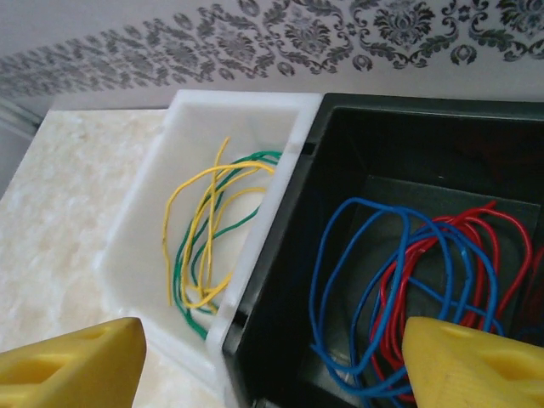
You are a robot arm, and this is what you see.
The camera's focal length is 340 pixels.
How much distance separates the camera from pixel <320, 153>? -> The depth is 0.170 meters.
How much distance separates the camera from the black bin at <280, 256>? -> The depth is 0.161 meters.
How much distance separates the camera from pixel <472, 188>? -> The depth is 0.193 meters.
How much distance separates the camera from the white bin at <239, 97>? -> The depth is 0.213 meters.
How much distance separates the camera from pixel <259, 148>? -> The depth is 0.247 meters.
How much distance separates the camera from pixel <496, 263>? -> The depth is 0.170 meters.
